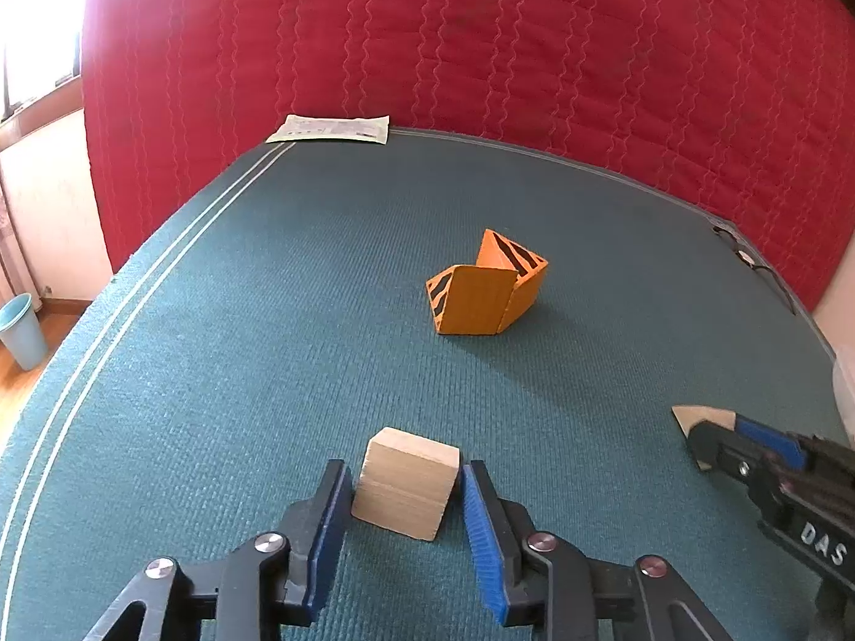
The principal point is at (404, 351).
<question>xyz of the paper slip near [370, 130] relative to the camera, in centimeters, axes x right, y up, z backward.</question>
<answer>(-4.9, 30.1, -40.2)</answer>
